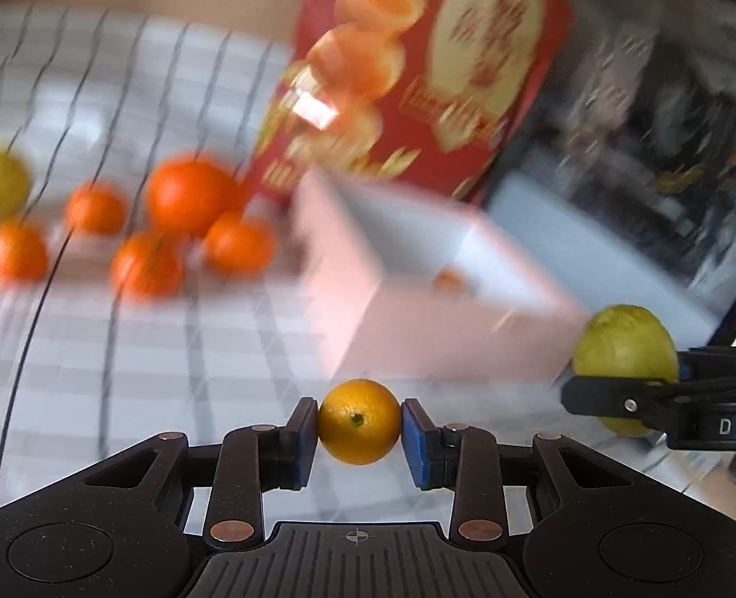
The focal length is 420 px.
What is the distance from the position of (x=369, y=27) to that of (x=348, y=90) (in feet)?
0.217

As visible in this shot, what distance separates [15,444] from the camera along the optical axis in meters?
0.121

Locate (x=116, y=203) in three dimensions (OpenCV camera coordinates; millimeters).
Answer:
(-176, -68, 253)

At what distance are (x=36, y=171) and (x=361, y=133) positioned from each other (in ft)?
1.011

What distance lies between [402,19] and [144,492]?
0.409 m

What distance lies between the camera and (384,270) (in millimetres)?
391

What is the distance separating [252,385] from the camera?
0.699ft

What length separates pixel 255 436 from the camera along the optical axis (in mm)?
94

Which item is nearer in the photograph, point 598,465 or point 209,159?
point 598,465

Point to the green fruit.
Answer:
(628, 352)

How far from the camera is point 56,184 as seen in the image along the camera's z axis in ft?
0.964

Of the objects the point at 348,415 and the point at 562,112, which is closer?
the point at 348,415

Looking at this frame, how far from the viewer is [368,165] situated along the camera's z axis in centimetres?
39.3

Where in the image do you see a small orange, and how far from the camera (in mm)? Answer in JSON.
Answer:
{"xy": [360, 421], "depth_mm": 129}

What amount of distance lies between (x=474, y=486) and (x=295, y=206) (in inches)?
13.04

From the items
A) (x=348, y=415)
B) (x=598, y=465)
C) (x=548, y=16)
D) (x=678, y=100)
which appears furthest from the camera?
(x=548, y=16)

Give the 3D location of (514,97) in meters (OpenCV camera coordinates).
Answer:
(0.158, -0.216, 0.395)

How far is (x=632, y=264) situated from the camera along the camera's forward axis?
0.326 m

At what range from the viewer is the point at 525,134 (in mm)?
492
